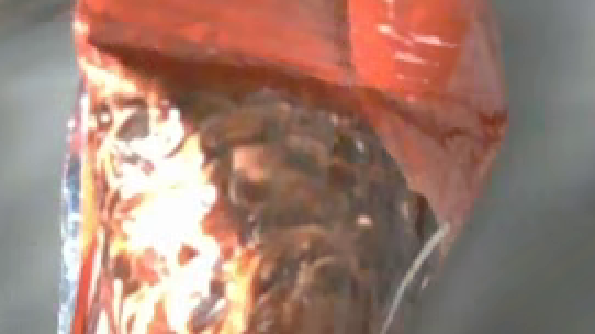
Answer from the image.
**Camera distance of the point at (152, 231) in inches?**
2.7 inches

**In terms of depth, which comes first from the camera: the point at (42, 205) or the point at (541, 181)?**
the point at (42, 205)

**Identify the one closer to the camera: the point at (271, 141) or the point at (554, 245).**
the point at (271, 141)

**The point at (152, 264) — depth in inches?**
2.6 inches

